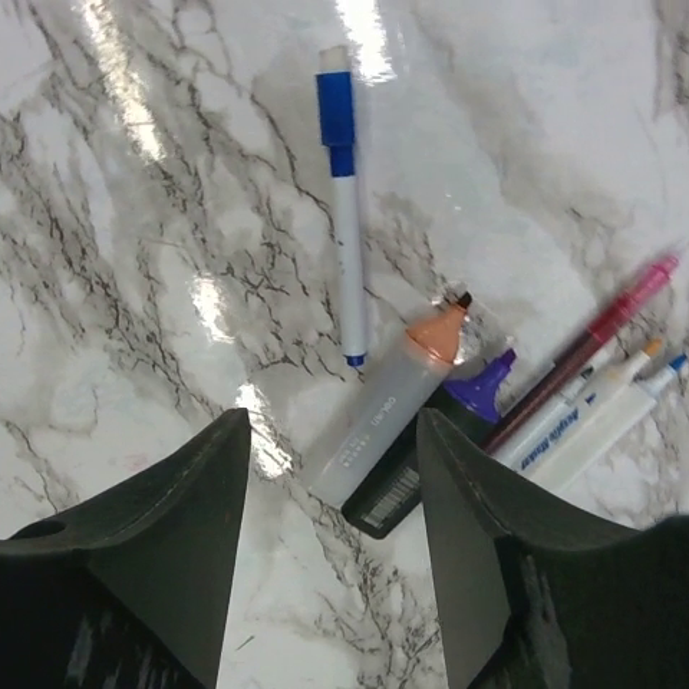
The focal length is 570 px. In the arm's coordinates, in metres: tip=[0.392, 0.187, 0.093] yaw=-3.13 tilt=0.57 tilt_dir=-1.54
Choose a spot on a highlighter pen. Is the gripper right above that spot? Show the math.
Highlighter pen: pixel (414, 369)
Spot straight below the gripper: (341, 343)
Gap right in the image ≈ 0.028 m
Gap up in the image ≈ -0.009 m
Image right, in the arm's axes = (cos(yaw), sin(yaw)) = (cos(-3.13), sin(-3.13)) = (-1.000, -0.012)
Image up, in the arm's axes = (-sin(yaw), cos(yaw)) = (0.012, -1.000)
Move = gap right × image right + gap up × image up = 0.028 × (-1.000, -0.012) + (-0.009) × (0.012, -1.000) = (-0.028, 0.009) m
Goal = tip + move = (0.392, 0.187) + (-0.028, 0.009) = (0.364, 0.196) m
Length of the move = √((-0.028)² + 0.009²) = 0.029 m
Lined up (within 0.02 m)? 0.029 ≥ 0.02, so no
